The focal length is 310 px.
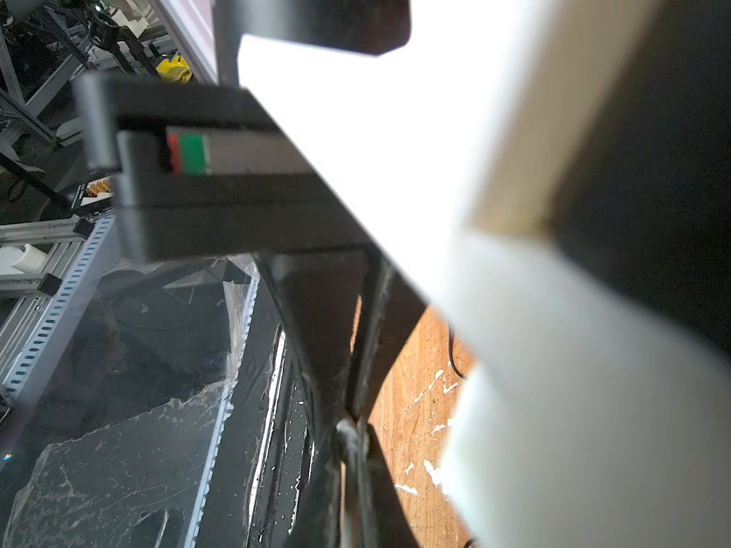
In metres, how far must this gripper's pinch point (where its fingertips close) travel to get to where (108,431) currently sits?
0.430

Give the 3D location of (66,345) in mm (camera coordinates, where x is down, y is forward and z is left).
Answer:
(99, 438, 451)

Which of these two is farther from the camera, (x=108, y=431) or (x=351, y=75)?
(x=108, y=431)

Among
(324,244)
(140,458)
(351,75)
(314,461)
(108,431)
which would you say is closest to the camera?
(351,75)

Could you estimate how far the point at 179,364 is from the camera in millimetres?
387

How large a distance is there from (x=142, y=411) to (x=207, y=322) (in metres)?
0.121

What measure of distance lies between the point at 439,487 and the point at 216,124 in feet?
1.048

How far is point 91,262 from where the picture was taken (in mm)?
507

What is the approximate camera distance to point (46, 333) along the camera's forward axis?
0.456m

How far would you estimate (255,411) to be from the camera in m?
0.342

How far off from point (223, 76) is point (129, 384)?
45.8cm

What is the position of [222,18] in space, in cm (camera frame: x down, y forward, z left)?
(-5.2, 6.4, 3.1)

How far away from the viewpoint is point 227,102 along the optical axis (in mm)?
53

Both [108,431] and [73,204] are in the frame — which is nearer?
[108,431]

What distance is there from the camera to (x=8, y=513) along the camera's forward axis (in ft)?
1.112

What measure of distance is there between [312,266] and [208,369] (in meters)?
0.380

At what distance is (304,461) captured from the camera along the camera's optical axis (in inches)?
12.26

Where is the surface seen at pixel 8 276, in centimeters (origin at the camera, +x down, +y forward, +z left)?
(0.5, 50.4, 62.8)

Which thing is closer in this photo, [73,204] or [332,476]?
[332,476]

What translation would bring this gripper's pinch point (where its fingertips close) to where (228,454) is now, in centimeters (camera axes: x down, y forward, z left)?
(13.2, 22.9, 14.4)

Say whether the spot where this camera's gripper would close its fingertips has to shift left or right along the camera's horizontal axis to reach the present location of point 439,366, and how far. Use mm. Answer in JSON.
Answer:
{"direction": "right", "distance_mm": 81}

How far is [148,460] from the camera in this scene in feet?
1.109

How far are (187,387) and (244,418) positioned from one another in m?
0.092

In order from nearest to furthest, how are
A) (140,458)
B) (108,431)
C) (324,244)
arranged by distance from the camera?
(324,244), (140,458), (108,431)

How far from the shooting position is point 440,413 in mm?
309

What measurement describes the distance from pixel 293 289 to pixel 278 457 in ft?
1.031

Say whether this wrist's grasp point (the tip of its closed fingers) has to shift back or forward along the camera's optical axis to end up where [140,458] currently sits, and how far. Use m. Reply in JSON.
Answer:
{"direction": "forward", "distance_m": 0.245}
